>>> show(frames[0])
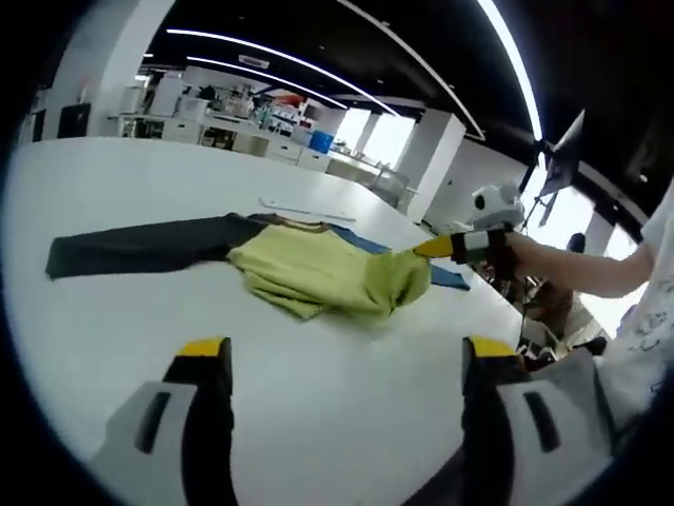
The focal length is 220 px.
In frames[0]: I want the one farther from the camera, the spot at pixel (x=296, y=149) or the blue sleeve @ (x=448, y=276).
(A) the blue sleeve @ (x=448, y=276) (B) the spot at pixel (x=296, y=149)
(B) the spot at pixel (x=296, y=149)
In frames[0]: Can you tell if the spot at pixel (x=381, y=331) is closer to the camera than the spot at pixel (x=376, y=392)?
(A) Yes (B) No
(B) No
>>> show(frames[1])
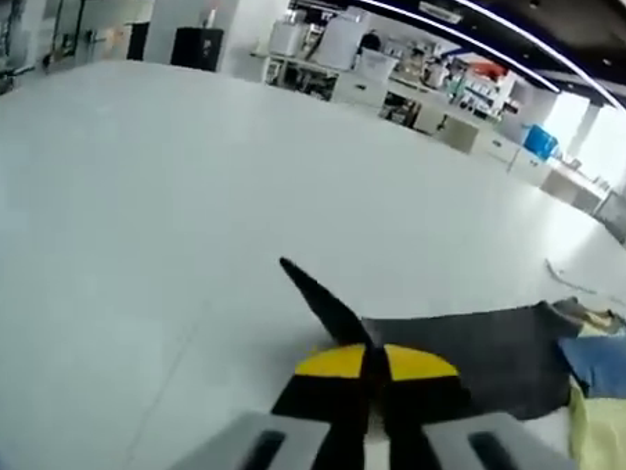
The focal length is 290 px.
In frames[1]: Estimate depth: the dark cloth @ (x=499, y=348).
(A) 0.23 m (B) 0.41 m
(A) 0.23 m
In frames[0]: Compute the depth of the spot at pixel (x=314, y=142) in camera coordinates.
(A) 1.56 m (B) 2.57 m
(B) 2.57 m
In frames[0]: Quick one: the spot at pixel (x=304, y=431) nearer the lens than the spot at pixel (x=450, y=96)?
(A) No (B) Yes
(B) Yes
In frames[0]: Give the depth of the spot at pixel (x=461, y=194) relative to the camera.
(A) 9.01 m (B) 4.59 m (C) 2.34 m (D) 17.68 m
(B) 4.59 m
